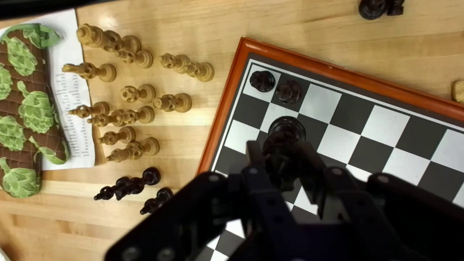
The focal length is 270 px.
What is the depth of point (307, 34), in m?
0.350
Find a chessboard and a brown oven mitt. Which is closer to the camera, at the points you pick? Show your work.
Chessboard: at (384, 128), depth ≈ 32.1 cm
Brown oven mitt: at (33, 139), depth ≈ 47.1 cm
Depths: 32.1 < 47.1
Closer: chessboard
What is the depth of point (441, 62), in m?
0.314
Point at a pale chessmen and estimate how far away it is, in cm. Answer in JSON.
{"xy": [171, 102], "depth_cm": 35.7}
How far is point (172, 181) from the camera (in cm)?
43.2
